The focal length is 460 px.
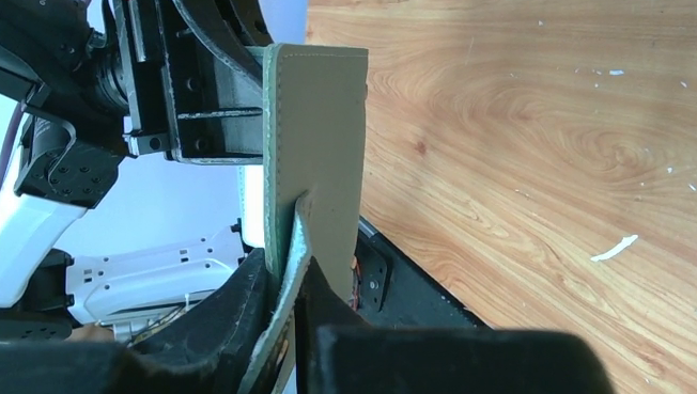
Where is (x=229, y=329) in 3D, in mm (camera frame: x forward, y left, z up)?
(83, 22, -25)

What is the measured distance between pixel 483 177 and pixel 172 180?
22.09 inches

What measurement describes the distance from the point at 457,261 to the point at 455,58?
0.181 metres

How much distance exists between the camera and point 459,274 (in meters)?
0.425

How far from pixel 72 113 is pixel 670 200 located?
1.190 feet

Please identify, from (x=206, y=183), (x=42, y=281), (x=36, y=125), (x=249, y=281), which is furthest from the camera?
(x=206, y=183)

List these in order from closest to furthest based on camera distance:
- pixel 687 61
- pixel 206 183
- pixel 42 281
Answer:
pixel 687 61, pixel 42 281, pixel 206 183

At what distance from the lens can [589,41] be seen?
304 millimetres

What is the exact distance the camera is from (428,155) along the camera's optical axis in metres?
0.457

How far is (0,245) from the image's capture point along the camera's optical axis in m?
0.351

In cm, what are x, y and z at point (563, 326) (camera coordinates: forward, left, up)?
(33.0, -14.8, -8.9)

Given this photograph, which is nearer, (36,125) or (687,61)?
(687,61)

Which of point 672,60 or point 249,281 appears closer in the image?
point 249,281

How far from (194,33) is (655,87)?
0.250 metres

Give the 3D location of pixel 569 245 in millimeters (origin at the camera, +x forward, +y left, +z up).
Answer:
(324, -148, -33)

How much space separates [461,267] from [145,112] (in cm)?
30.4

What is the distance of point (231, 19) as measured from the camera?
0.217m

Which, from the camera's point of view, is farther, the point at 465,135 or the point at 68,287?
the point at 68,287

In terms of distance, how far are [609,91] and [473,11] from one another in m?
0.144

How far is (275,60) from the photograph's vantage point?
0.398ft

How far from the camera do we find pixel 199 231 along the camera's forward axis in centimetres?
82.4

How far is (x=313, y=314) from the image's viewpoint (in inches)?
3.62

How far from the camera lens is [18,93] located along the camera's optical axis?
10.30 inches
